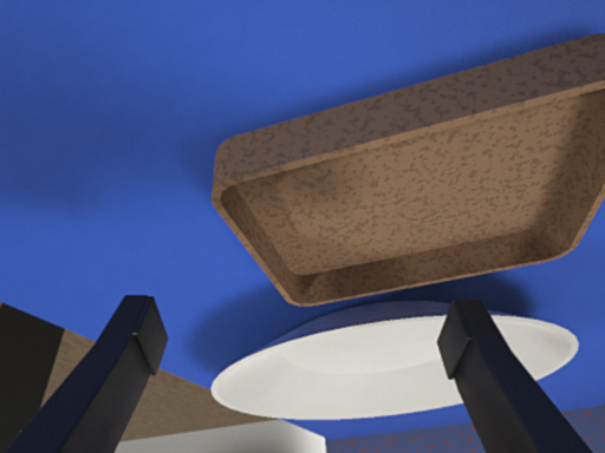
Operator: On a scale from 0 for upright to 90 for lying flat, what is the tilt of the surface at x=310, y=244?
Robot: 90 degrees
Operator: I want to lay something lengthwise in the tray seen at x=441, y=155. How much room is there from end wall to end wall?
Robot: 13.6 cm
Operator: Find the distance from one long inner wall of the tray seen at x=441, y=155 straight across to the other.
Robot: 10.1 cm
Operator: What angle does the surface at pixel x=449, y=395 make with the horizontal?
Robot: 33 degrees
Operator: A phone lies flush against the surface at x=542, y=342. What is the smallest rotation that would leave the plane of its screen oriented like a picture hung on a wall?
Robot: 57 degrees
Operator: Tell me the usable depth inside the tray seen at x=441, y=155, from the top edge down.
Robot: 1.8 cm
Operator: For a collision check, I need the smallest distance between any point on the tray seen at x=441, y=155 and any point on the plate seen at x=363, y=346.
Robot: 1.4 cm
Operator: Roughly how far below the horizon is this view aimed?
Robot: 36 degrees
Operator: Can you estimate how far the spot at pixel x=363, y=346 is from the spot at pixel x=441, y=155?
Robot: 22.1 cm
